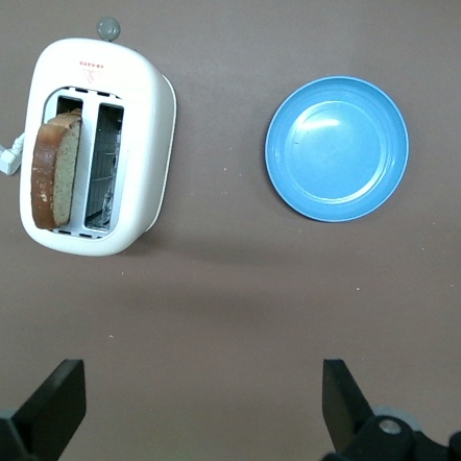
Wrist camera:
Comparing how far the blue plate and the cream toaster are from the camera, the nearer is the cream toaster.
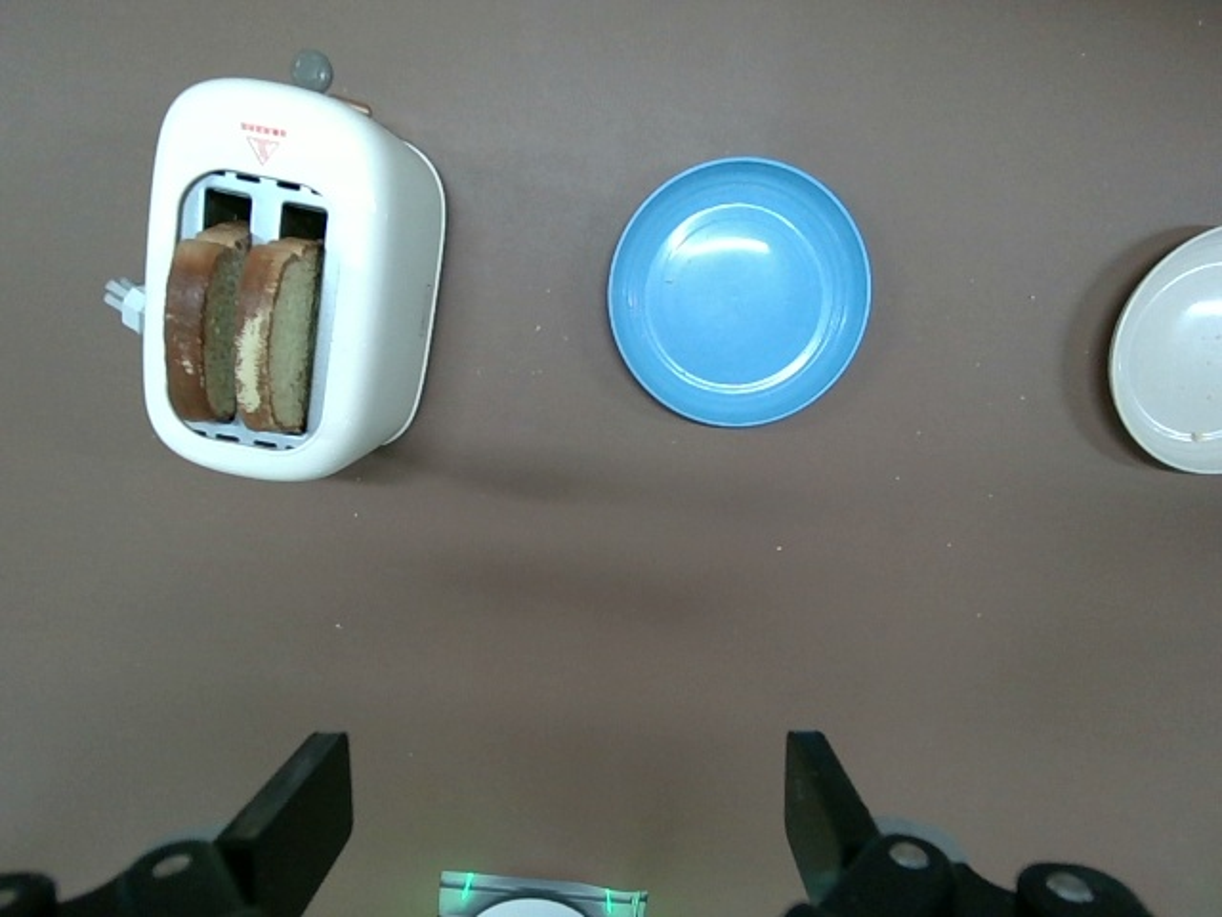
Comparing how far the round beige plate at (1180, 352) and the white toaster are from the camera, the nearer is the white toaster.
